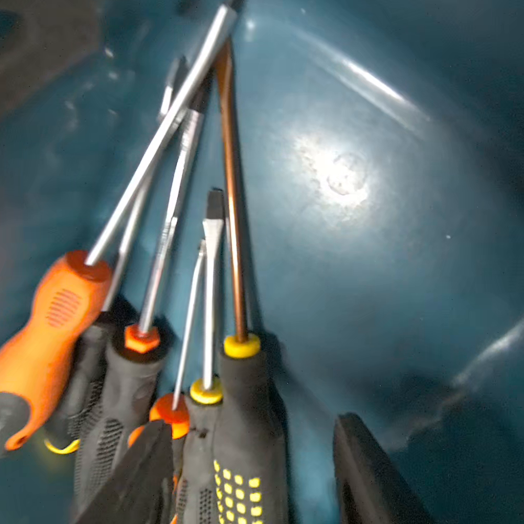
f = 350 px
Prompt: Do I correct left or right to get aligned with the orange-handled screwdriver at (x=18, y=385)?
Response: I'm going with left.

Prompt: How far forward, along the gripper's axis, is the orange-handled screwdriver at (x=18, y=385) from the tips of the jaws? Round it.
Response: About 3 cm.

